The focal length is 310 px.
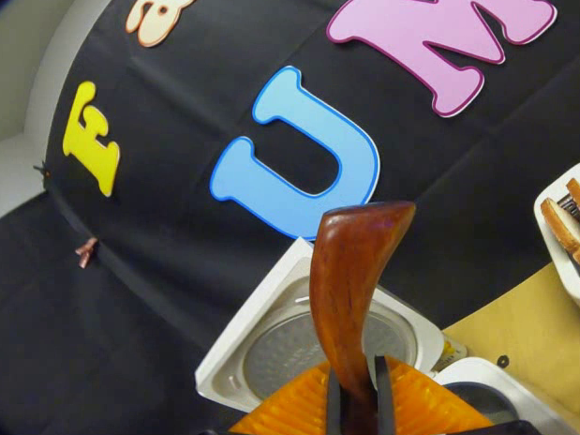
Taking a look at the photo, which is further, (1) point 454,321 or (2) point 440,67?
(1) point 454,321

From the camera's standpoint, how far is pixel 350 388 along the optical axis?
10.5cm

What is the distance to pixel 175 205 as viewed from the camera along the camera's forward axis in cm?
71.6

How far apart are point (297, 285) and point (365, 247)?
17.2cm

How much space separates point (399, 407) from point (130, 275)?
0.956 meters

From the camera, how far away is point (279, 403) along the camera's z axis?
0.094 metres

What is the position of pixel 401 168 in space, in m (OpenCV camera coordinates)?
(0.196, -0.101, 0.499)

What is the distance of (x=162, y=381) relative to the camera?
740 mm

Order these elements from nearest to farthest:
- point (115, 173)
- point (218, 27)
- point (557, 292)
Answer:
1. point (557, 292)
2. point (218, 27)
3. point (115, 173)

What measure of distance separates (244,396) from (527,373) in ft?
1.309

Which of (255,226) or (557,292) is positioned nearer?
(557,292)

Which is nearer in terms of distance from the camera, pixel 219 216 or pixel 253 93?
pixel 253 93

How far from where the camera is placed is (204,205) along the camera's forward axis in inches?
27.29

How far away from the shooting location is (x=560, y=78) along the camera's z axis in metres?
0.291

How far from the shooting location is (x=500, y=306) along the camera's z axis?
0.435 meters

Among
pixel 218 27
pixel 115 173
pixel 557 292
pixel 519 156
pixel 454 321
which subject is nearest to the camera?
pixel 557 292

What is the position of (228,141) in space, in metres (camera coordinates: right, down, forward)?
(-0.136, -0.180, 0.604)

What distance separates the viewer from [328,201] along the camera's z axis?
573 mm

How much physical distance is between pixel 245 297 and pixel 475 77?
75.6cm

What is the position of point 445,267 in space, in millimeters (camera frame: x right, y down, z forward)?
(325, 122, 563)

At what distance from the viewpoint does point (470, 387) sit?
0.226 m

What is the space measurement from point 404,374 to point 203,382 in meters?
0.245

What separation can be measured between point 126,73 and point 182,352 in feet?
3.128
